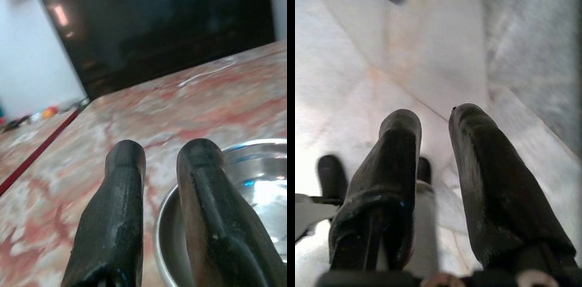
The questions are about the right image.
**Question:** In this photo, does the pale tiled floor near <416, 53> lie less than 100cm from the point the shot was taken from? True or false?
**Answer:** true

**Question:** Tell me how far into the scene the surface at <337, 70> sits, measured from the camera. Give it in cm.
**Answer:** approximately 64.0cm

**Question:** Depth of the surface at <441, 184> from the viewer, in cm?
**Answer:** approximately 66.0cm

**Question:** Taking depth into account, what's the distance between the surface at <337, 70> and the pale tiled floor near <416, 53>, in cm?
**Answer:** approximately 21.5cm

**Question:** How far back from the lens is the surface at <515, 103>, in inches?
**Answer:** approximately 26.6in

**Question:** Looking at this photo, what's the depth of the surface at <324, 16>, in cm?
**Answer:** approximately 63.9cm

